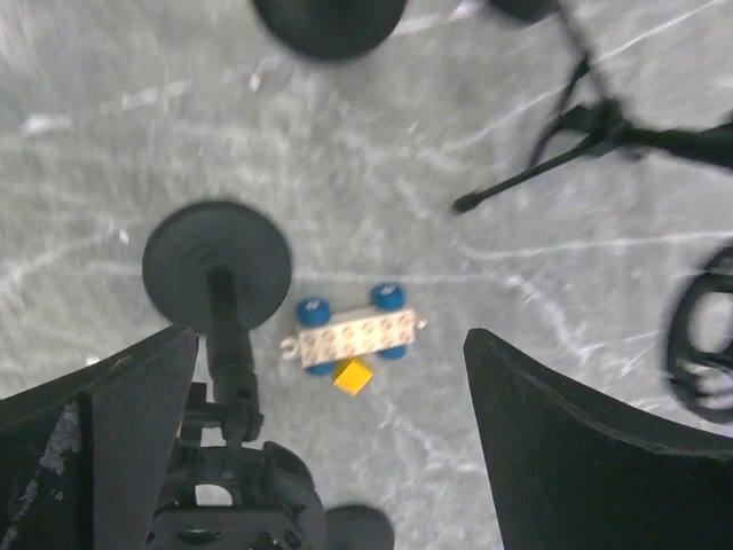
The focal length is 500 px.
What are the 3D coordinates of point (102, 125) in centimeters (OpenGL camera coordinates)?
(-17.3, 9.8, -31.7)

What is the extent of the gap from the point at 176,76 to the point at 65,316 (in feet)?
0.630

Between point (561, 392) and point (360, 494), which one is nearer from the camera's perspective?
point (561, 392)

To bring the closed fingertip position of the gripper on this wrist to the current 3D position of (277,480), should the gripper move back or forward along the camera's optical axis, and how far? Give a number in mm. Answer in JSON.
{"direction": "forward", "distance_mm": 75}

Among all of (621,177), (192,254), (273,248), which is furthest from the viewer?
(621,177)

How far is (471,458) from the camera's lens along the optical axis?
21.42 inches

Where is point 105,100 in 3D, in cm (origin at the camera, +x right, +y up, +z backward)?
(-16.8, 11.3, -31.2)

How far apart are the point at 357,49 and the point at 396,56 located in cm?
3.4

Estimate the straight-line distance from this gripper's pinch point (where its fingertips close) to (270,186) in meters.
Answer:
0.240

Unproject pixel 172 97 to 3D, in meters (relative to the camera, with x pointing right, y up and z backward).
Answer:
(-0.129, 0.117, -0.323)

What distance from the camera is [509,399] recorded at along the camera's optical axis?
0.107m

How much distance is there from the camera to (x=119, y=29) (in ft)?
0.983

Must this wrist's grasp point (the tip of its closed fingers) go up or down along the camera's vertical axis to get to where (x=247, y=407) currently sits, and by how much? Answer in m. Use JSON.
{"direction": "down", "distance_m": 0.042}

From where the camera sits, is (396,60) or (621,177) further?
(621,177)

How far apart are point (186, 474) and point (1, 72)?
266mm

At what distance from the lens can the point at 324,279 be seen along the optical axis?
0.408m

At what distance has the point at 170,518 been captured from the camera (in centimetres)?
20.1

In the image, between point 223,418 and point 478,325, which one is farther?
point 478,325

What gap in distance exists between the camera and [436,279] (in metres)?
0.441

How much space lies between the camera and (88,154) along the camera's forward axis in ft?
1.052

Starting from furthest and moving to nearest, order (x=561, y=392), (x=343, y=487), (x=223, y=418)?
(x=343, y=487)
(x=223, y=418)
(x=561, y=392)

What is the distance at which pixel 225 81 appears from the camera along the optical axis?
32.9 cm

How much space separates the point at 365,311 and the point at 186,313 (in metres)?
0.143

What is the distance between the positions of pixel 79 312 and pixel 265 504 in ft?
0.756

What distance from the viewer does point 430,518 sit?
0.563 meters

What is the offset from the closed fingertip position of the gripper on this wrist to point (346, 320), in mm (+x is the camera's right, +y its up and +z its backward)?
(-5, -19, -254)

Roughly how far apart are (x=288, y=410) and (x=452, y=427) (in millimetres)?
179
